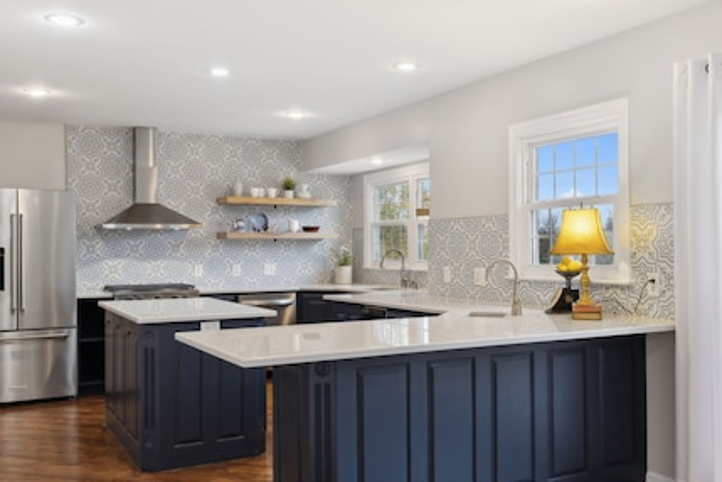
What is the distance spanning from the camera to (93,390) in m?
6.71

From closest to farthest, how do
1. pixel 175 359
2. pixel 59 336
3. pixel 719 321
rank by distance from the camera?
pixel 719 321 < pixel 175 359 < pixel 59 336

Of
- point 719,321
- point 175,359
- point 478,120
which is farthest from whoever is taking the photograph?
point 478,120

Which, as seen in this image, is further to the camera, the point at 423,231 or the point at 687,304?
the point at 423,231

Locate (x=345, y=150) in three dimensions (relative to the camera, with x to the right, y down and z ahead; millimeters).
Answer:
(-134, -822, 7004)

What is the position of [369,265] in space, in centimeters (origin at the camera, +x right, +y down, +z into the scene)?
(9, 25, 779)

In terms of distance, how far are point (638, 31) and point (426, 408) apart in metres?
2.22

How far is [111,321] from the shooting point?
5.00 metres

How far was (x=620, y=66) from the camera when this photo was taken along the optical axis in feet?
13.0

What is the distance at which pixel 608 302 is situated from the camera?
4.06 metres

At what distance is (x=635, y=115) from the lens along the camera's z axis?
387 centimetres

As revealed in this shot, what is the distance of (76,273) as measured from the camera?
22.6ft

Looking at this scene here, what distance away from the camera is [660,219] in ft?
12.2

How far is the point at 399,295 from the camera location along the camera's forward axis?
5.57 metres

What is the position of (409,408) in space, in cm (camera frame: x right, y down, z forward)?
(20, 69, 312)

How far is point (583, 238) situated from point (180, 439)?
244 cm

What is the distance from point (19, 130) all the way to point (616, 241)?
524cm

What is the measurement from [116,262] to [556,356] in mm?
4885

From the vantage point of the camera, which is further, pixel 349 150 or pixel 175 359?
pixel 349 150

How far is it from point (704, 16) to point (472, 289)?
2.35 m

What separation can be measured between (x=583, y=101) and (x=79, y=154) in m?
4.71

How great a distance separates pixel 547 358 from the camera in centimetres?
348
